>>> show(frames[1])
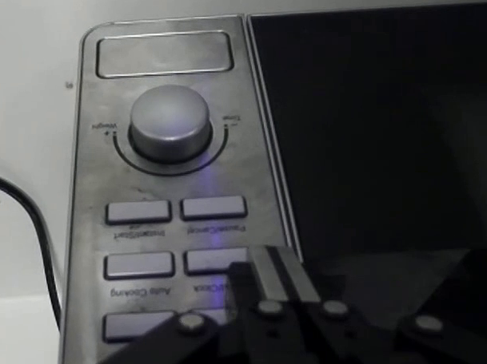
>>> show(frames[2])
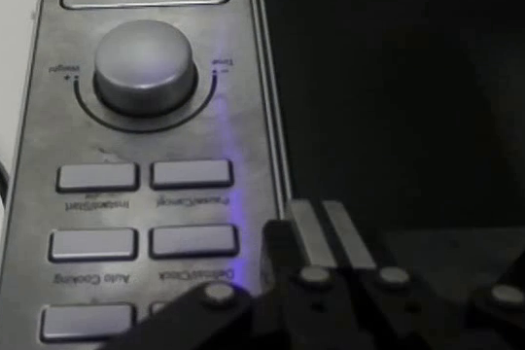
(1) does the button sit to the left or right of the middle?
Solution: Left.
